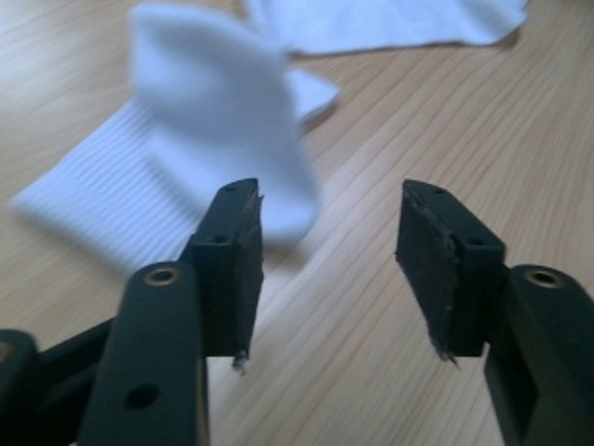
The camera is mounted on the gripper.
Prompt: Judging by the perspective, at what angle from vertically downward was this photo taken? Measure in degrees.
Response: 29°

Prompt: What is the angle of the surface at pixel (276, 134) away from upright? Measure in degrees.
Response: 40°

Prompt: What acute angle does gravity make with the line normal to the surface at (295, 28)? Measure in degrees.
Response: 3°

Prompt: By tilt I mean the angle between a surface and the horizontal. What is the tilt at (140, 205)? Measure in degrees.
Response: 3°

